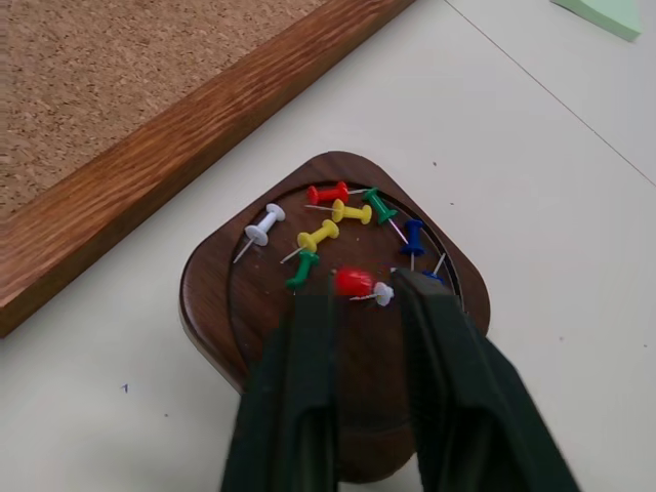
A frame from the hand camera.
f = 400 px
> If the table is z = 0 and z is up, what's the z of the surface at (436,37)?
It's 0.000 m up.
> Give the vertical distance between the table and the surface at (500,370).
Its height is 0.078 m.
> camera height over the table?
It's 0.131 m up.
